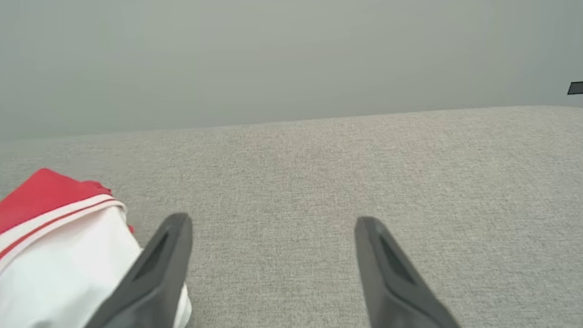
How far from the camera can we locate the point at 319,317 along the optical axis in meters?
0.205

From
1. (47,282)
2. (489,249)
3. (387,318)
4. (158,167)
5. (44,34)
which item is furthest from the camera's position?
(44,34)

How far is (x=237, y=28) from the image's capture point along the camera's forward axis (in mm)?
587

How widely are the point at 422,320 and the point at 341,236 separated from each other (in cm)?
18.2

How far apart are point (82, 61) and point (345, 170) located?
49.0cm

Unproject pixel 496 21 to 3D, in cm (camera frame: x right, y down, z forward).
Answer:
(27.9, -19.4, 58.9)

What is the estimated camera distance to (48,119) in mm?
661

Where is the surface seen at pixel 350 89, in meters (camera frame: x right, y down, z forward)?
(0.088, -0.112, 0.637)

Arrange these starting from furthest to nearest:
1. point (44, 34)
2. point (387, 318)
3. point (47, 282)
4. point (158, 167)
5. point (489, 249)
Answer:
point (44, 34) → point (158, 167) → point (489, 249) → point (47, 282) → point (387, 318)

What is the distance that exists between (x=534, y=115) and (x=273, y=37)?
34.5 centimetres

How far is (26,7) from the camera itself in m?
0.565

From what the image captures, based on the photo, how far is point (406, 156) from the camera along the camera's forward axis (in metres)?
0.339

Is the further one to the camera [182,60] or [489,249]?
[182,60]

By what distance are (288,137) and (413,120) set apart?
127mm

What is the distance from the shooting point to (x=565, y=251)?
244 mm

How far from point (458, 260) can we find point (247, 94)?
464mm

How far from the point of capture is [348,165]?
0.329 metres

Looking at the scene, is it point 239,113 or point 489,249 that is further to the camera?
point 239,113

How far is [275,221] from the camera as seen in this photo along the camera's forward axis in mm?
269

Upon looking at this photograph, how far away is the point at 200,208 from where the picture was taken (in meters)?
0.283

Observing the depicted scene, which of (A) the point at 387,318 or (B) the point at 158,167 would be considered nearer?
(A) the point at 387,318

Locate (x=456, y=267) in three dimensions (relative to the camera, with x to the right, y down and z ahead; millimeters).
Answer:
(92, 58, 234)

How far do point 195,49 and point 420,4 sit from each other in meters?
0.318
